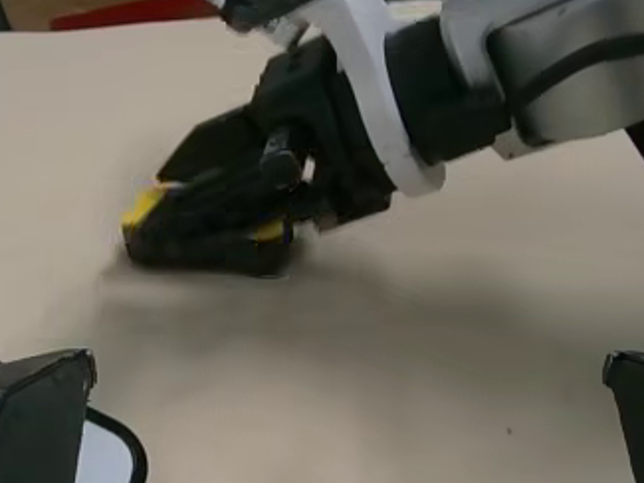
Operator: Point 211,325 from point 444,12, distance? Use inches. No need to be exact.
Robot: roughly 6 in
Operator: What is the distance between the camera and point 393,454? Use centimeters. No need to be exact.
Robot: Approximately 25 cm.
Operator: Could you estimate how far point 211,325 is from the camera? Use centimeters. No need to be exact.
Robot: It's roughly 30 cm from the lens.
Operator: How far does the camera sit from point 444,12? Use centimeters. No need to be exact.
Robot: Looks like 26 cm.
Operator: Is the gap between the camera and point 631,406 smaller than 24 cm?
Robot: Yep.
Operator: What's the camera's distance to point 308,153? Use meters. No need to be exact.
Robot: Close to 0.29 m.
